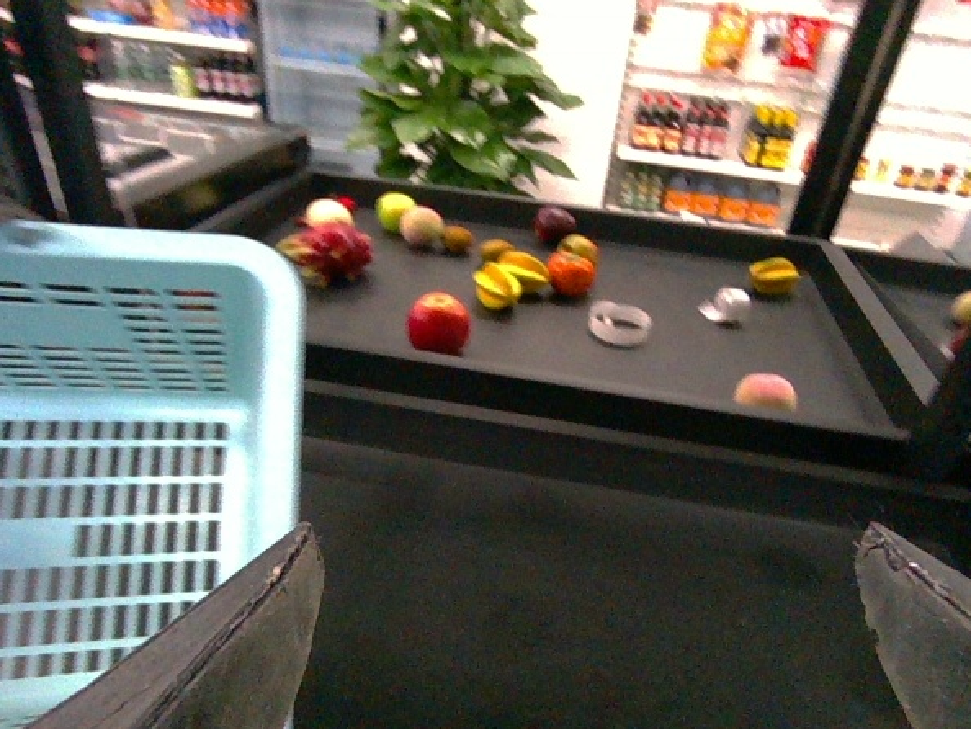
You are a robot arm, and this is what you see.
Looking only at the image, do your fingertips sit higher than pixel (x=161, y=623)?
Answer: yes
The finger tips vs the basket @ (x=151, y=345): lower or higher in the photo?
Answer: lower
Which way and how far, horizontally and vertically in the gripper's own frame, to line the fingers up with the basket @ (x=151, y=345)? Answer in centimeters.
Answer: left by 24.9; down by 11.2
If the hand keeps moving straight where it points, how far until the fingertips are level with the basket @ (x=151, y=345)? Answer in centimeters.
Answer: 30.0
